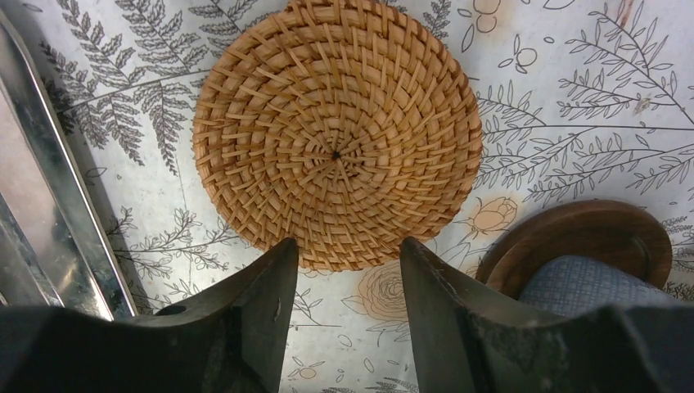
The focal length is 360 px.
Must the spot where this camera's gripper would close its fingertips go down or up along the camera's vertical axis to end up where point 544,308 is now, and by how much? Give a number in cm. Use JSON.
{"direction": "down", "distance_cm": 2.6}

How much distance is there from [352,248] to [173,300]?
93mm

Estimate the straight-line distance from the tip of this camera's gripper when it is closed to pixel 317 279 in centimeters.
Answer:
3.0

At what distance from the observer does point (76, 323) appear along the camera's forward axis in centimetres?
3.5

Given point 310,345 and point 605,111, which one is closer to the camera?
point 605,111

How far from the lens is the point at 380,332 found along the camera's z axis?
0.186 m

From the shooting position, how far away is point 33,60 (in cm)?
11.7

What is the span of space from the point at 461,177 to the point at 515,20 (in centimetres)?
5.6

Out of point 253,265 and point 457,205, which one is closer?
point 253,265

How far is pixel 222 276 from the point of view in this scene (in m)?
0.164

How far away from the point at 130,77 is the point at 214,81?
3.1cm

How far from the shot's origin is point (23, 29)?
11.2 centimetres

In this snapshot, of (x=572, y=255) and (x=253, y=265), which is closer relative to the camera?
(x=253, y=265)

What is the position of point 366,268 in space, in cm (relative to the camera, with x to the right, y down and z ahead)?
(0.7, 3.2, 16.5)

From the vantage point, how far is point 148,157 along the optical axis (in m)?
0.135

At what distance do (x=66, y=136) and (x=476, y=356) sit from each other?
15.3cm

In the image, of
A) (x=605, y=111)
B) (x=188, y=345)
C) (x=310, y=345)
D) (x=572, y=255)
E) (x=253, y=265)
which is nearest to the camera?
(x=188, y=345)

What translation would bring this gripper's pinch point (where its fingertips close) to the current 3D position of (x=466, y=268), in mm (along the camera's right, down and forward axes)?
(56, 14, 18)

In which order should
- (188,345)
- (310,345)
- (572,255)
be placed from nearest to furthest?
(188,345) → (572,255) → (310,345)

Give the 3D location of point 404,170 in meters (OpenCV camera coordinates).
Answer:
(0.021, -0.011, 0.135)

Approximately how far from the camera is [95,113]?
127 mm

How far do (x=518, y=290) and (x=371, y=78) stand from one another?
121mm

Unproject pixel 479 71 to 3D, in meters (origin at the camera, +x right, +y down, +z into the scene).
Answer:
(0.046, -0.046, 0.125)

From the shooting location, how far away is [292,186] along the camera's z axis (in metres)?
0.137

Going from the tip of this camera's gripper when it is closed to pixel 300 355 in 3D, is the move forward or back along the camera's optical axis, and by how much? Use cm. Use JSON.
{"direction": "forward", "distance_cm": 4.3}

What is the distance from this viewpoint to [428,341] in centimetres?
9.6

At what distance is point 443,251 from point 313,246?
59 mm
